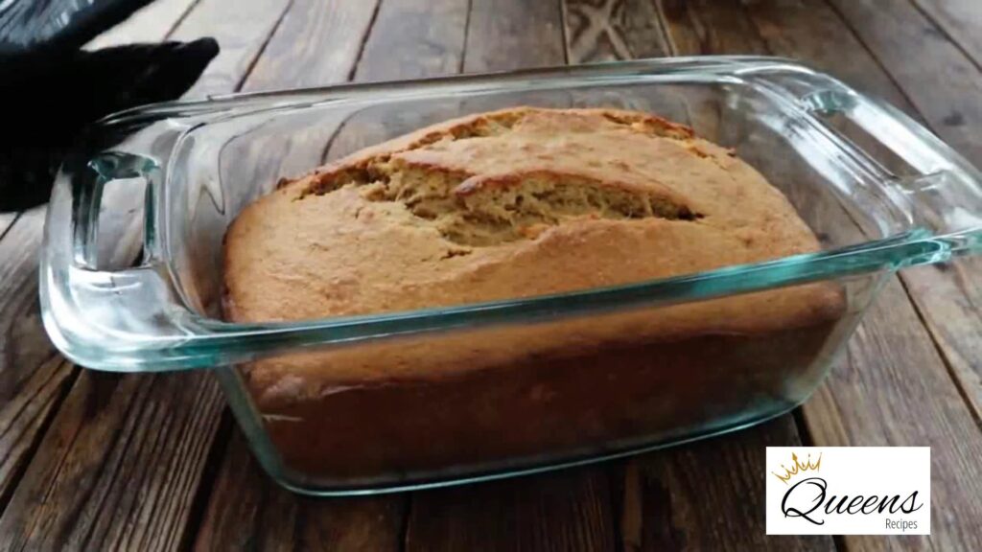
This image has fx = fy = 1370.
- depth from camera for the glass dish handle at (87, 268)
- Around 47.7 centimeters.
